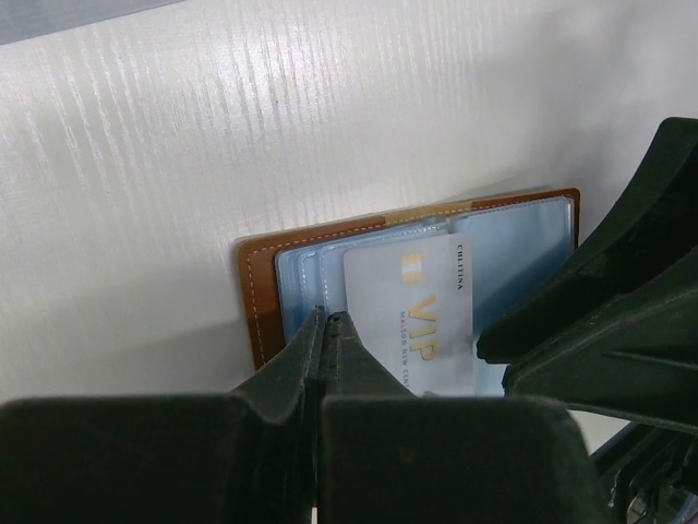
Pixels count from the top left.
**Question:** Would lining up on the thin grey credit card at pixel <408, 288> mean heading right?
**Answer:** yes

